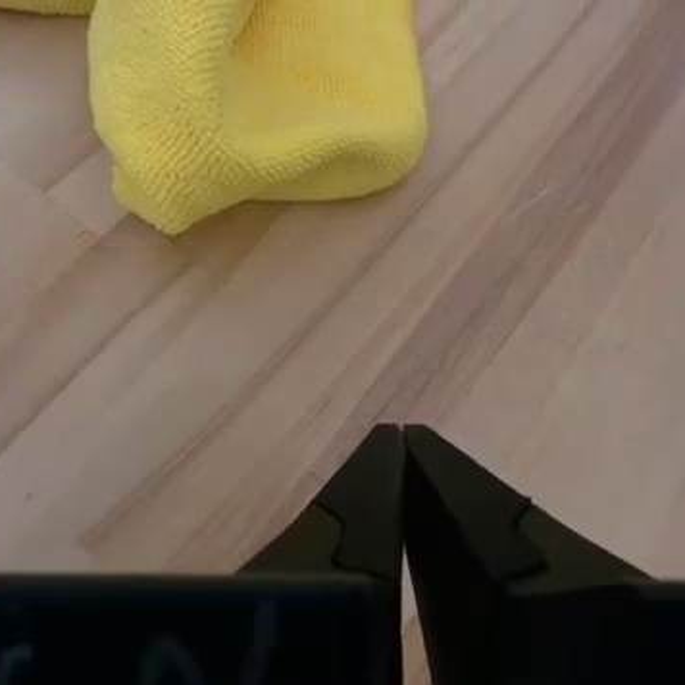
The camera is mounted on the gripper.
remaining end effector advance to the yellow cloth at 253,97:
9.7 cm
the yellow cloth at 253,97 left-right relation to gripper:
left
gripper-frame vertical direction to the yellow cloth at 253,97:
up
